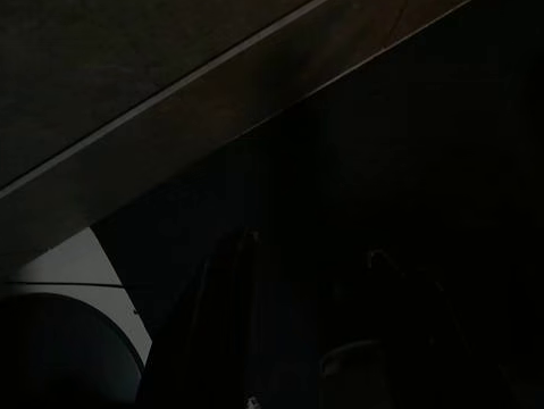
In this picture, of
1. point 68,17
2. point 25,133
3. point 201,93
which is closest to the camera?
point 68,17

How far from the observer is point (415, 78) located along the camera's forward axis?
0.626 meters

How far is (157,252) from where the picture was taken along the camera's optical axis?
2.159 ft

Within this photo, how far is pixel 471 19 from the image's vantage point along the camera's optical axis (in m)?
0.622

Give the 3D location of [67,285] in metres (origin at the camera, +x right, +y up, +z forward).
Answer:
(-0.286, -0.113, 0.661)

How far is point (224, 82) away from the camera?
37.0 cm

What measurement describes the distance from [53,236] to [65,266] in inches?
4.93

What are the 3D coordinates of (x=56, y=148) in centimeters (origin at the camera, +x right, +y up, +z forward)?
(-14.3, 3.8, 30.8)

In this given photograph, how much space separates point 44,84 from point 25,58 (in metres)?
0.028

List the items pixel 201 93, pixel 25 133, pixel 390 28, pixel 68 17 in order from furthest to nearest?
pixel 390 28 > pixel 201 93 > pixel 25 133 > pixel 68 17

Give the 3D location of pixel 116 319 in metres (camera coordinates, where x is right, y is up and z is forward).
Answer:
(-0.218, -0.161, 0.661)

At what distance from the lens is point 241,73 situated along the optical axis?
0.372 metres

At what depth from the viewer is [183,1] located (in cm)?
23.2

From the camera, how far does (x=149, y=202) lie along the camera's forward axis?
2.157 feet

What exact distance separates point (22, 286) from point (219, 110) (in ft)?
1.367

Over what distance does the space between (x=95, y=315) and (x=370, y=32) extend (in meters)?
0.514

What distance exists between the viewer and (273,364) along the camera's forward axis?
639 millimetres

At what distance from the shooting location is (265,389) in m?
0.636

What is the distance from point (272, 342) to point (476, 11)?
0.536m

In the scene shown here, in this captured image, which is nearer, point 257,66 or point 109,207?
point 257,66

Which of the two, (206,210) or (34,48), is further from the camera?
(206,210)

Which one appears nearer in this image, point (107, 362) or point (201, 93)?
point (201, 93)

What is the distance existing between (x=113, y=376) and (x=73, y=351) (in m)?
0.064
